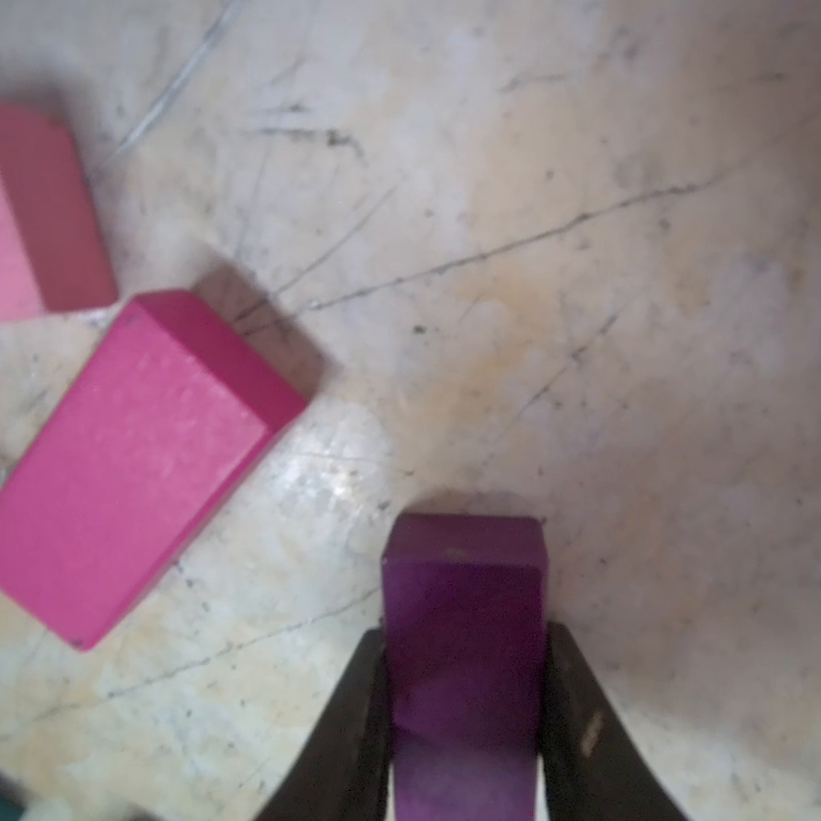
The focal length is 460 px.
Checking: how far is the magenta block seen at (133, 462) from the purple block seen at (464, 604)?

about 6.1 cm

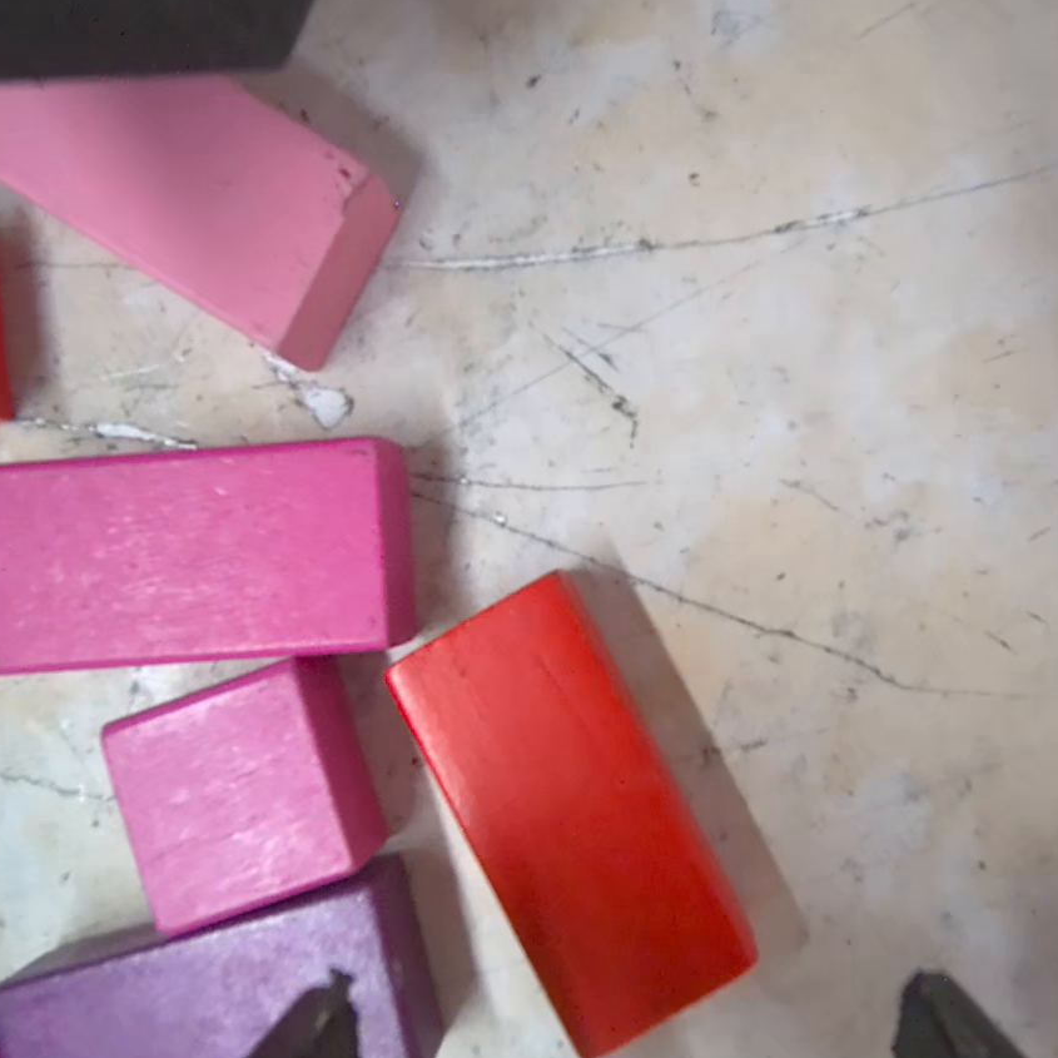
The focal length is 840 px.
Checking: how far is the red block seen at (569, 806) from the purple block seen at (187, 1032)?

about 6.4 cm

